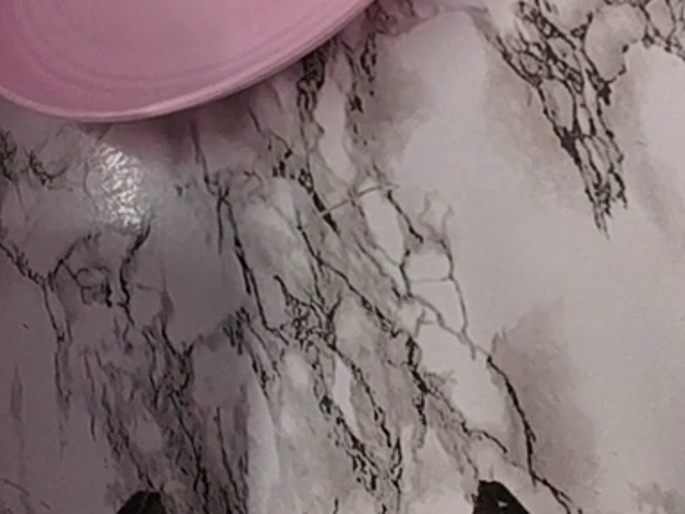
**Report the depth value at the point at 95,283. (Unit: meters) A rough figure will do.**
0.19 m

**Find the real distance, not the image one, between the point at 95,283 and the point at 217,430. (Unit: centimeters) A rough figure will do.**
6 cm

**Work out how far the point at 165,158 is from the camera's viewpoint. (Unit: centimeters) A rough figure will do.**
19 cm

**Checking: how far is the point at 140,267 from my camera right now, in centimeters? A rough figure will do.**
19 cm

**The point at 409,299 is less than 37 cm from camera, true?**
Yes

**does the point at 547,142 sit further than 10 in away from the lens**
No

